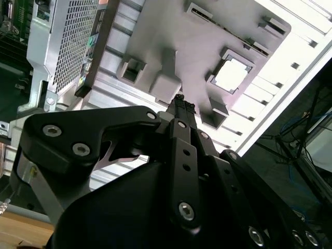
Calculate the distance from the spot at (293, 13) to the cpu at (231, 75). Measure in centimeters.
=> 12.6 cm
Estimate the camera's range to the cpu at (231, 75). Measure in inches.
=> The depth is 13.4 in.
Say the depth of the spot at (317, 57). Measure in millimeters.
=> About 341 mm from the camera.
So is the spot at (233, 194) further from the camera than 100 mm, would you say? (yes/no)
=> No
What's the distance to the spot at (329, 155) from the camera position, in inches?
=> I'd estimate 52.0 in.
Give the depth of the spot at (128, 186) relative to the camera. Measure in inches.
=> Close to 2.8 in.
